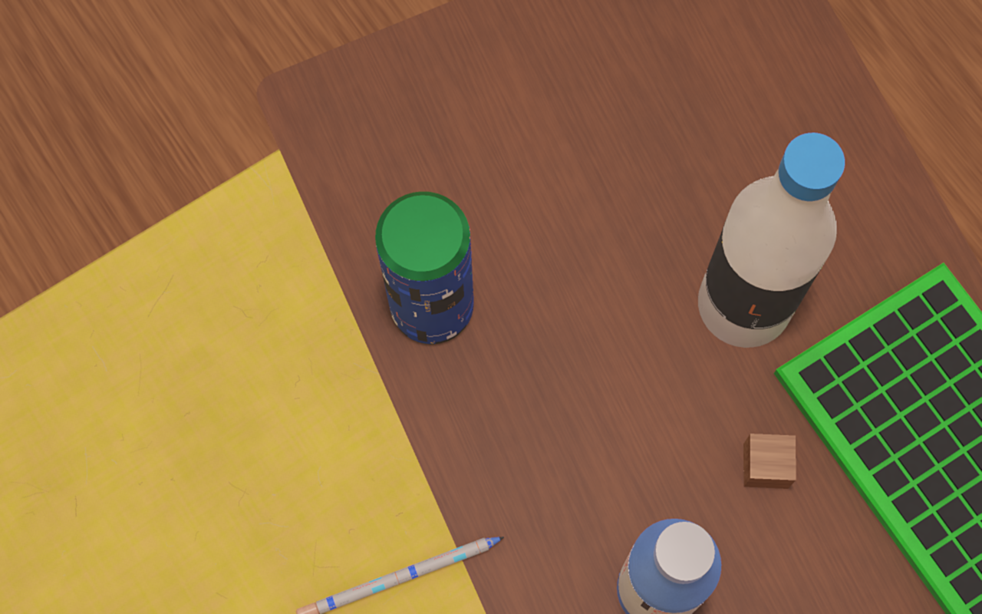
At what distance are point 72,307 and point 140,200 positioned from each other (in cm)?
68.7

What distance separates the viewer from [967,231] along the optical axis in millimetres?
1657

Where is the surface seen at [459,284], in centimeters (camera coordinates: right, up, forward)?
(-1.8, 1.3, 90.3)

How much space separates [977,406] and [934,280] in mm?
84

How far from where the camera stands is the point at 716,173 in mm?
1028

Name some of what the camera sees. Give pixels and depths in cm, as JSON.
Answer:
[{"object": "cube", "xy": [769, 461], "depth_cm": 94.2}, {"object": "can", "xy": [426, 265], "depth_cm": 86.8}]

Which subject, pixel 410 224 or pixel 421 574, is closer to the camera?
pixel 410 224

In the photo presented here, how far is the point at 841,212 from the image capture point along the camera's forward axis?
101.9 centimetres

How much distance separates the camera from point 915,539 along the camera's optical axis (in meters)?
0.94

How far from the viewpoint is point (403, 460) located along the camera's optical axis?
97.2cm

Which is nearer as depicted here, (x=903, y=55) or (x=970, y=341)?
(x=970, y=341)

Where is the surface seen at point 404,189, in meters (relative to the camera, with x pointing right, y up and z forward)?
(-0.056, 0.077, 1.026)

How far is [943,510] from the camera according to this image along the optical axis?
943mm

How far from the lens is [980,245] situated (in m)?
1.65

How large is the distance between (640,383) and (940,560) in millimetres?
207

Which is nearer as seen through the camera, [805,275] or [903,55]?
[805,275]

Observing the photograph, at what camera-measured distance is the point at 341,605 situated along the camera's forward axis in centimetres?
94.0

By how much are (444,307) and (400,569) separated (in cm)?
16.2
